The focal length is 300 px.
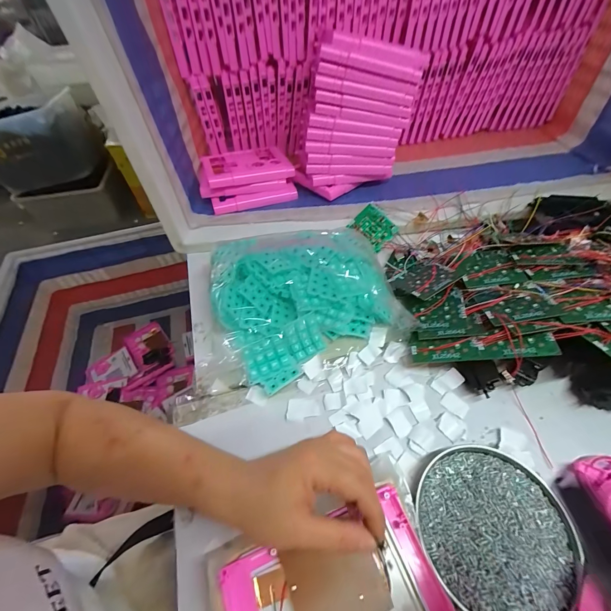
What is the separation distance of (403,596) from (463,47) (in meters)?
0.83

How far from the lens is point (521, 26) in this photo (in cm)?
54.9

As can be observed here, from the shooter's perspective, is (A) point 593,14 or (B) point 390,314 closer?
(B) point 390,314

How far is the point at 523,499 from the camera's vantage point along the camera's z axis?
0.941ft

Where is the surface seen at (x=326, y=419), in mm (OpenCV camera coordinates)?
(25, 136, 353)

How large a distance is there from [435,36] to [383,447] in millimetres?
709

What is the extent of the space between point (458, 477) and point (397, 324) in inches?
7.36

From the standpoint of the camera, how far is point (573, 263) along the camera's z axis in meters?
0.37

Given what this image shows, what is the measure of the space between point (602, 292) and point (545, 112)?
0.55 metres

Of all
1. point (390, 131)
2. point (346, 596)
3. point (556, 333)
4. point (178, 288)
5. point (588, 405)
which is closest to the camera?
point (346, 596)

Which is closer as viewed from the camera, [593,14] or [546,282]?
[546,282]

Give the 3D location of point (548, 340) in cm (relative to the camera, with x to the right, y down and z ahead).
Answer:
(26.3, 3.7, 32.0)

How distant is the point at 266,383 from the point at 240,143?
1.844 feet

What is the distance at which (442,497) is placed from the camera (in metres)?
0.30

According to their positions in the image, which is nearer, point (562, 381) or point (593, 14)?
point (562, 381)

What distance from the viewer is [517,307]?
0.34m

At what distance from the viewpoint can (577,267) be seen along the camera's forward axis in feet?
1.22

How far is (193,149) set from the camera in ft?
1.91

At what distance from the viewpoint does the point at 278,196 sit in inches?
22.45

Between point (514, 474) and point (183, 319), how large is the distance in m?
1.23

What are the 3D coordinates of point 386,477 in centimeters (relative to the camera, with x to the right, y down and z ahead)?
(7.9, 16.7, 28.8)

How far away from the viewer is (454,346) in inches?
13.90

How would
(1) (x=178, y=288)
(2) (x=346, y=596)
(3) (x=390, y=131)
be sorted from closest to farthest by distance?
(2) (x=346, y=596) → (3) (x=390, y=131) → (1) (x=178, y=288)
